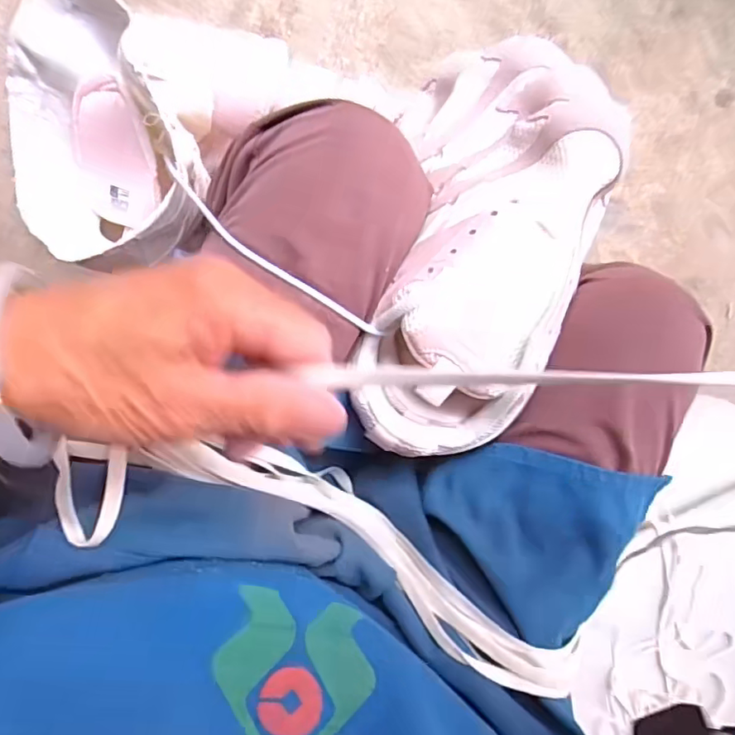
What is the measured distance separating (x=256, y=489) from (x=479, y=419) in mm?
132

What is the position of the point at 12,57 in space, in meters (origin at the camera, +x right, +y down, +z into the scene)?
(-0.268, -0.234, 0.429)

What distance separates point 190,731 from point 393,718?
79mm

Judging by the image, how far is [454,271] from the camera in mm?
300

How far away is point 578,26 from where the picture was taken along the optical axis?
2.896 feet

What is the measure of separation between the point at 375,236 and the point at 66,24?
326mm

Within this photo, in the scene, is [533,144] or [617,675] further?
[617,675]

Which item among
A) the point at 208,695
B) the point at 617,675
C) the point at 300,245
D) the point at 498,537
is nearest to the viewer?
the point at 208,695

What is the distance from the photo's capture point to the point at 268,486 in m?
0.317

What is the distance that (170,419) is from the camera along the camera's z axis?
0.177 m

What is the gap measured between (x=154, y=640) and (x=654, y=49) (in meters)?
1.064

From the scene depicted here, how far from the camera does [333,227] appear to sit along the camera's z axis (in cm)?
29.7

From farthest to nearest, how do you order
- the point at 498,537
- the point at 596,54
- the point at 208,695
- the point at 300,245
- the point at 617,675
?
the point at 596,54
the point at 617,675
the point at 498,537
the point at 300,245
the point at 208,695

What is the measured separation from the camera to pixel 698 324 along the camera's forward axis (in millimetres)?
328

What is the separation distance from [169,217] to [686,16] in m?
0.952

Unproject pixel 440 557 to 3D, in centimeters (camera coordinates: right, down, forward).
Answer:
(4.4, 11.4, 34.2)

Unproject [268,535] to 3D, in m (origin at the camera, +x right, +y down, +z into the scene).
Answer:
(-0.054, 0.091, 0.310)

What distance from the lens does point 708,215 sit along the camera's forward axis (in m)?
0.874

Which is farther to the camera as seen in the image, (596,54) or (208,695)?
(596,54)

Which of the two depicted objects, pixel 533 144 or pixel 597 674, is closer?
pixel 533 144

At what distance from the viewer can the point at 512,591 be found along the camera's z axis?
319 millimetres

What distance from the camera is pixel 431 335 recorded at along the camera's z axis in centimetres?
29.7

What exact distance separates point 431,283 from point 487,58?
0.208 m
